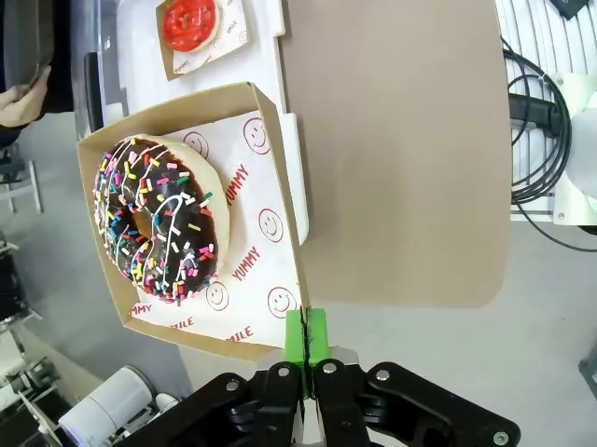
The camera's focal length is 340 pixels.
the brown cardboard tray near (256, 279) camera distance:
0.6 ft
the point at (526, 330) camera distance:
3.4 ft
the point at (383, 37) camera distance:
1.1 ft
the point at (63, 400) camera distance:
14.5 ft
